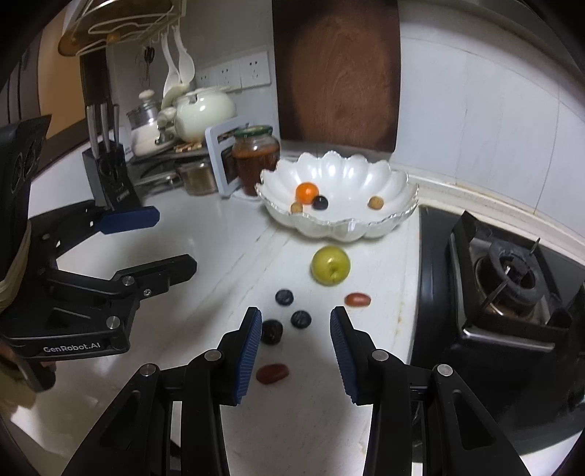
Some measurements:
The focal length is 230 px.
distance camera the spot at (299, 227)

Looks like 12.3 inches.

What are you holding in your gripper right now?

Your gripper isn't holding anything; its fingers are open.

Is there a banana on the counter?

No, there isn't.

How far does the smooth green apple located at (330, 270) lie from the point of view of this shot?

Maybe 10.3 inches.

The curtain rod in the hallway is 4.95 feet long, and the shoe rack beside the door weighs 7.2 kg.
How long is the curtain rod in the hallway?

The curtain rod in the hallway is 4.95 feet long.

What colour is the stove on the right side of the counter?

The stove is black.

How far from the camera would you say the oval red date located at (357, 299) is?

Close to 9.8 inches.

